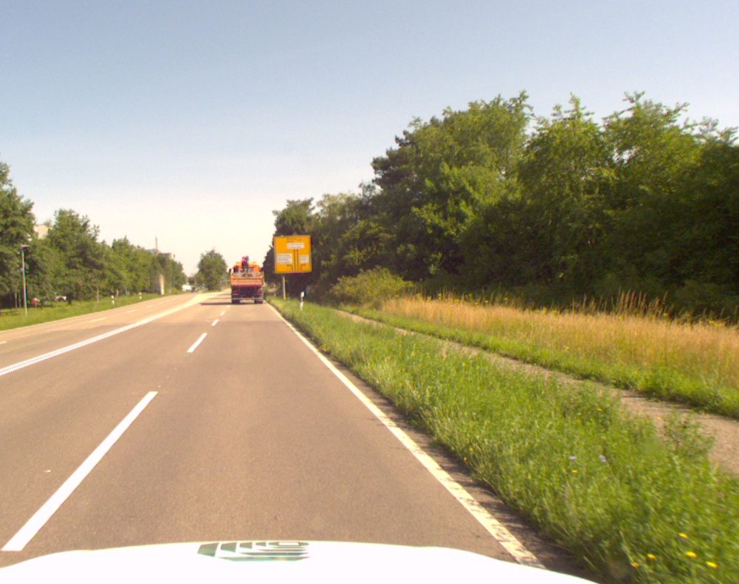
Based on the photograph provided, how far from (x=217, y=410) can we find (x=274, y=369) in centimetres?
397

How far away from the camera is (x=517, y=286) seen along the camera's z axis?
36.7 metres

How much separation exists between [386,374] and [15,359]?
356 inches

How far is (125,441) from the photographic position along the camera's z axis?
649 centimetres

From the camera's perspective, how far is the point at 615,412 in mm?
6684

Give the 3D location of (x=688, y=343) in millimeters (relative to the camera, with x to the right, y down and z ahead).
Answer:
(4764, 780, 11759)

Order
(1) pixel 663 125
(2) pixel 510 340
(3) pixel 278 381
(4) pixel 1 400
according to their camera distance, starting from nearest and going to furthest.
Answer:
1. (4) pixel 1 400
2. (3) pixel 278 381
3. (2) pixel 510 340
4. (1) pixel 663 125

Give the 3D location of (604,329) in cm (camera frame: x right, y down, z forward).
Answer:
(428, 71, 1414)

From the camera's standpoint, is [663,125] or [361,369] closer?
[361,369]

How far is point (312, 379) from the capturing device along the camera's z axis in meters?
11.1

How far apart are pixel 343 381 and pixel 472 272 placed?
1109 inches

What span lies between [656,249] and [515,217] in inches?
322

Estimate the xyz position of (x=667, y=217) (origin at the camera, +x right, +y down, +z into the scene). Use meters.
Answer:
(11.29, -2.91, 29.68)

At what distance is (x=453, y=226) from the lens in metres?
44.5

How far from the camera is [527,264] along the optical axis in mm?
36049

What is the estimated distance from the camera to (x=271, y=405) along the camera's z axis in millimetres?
8570

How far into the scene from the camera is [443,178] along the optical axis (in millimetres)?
47186

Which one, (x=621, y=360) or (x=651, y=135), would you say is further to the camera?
(x=651, y=135)

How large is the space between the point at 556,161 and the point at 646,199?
13.9 feet

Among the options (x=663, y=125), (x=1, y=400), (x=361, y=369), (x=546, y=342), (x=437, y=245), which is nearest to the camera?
(x=1, y=400)

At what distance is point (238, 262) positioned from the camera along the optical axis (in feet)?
188

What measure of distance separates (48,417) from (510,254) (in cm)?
3132

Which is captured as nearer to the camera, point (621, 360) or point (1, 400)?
point (1, 400)
